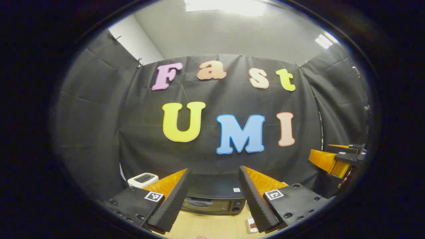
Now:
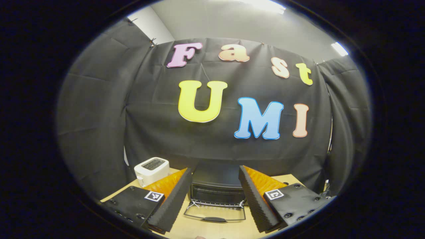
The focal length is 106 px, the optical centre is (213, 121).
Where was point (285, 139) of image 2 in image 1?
[271, 150]
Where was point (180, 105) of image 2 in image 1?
[164, 127]
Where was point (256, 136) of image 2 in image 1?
[239, 150]
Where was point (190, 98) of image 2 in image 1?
[172, 120]
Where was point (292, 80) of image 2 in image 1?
[272, 89]
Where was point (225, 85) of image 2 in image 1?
[204, 105]
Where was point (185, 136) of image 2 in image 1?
[172, 155]
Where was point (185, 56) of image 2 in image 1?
[167, 78]
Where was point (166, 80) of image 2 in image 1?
[152, 103]
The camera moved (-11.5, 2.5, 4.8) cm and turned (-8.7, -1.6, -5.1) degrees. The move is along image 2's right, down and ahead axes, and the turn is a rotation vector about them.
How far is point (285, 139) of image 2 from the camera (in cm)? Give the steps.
Match in image 1: (271, 150)
Lens distortion: too large to triangulate
Depth ~ 68.4 cm
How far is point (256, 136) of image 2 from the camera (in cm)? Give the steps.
Match in image 1: (239, 150)
Lens distortion: too large to triangulate
Depth ~ 71.0 cm
